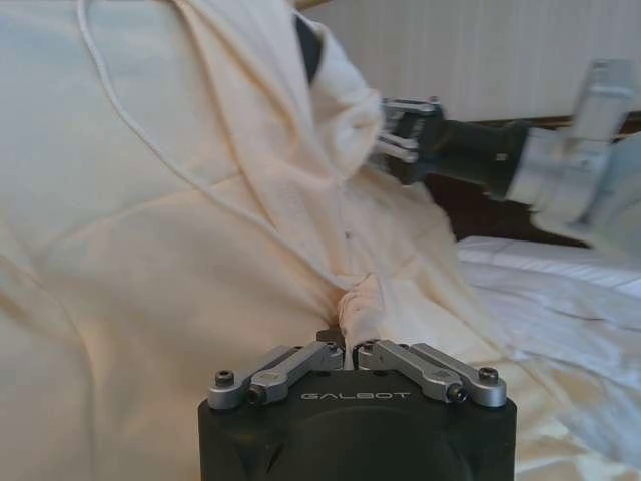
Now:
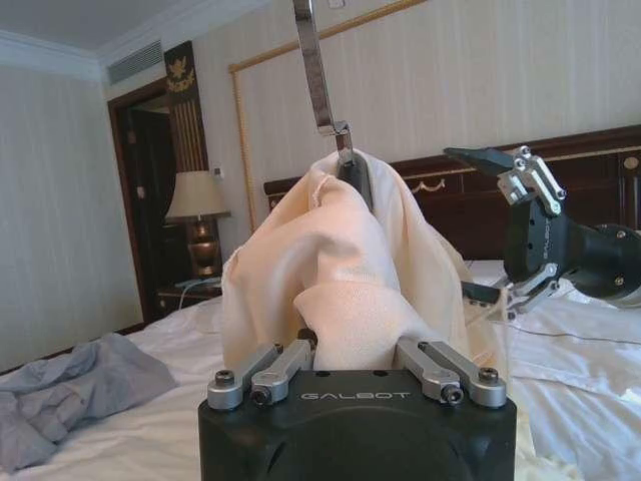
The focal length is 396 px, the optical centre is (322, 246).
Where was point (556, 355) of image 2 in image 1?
[577, 337]
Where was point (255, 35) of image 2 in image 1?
out of view
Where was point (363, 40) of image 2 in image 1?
out of view
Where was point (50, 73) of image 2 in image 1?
out of view
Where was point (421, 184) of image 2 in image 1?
hidden
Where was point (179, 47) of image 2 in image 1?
out of view
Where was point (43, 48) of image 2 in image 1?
out of view
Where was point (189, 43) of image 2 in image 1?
out of view
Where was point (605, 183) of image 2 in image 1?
out of view
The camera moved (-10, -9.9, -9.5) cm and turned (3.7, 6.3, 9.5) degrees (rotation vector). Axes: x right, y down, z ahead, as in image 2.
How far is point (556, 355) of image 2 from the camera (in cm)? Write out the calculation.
Match in image 1: (577, 337)
Lens distortion: small
Without the rotation = (577, 337) rotated by (-3.7, -6.3, -9.5) degrees = (535, 320)
Parallax in y = 320 - 355 = -35 px
Pixels from centre = 320 - 246 = 74 px
Depth = (focal length · move down - pixels from centre · move ahead) / parallax = (396 · (-9.9) - 74 · (-9.5)) / (-35) = (-3920.4 - (-703)) / (-35) = -3217.4 / (-35) = 91.9 cm
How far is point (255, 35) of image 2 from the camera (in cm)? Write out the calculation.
Match in image 1: out of view, so can't triangulate
Estimated depth ≈ 248.5 cm
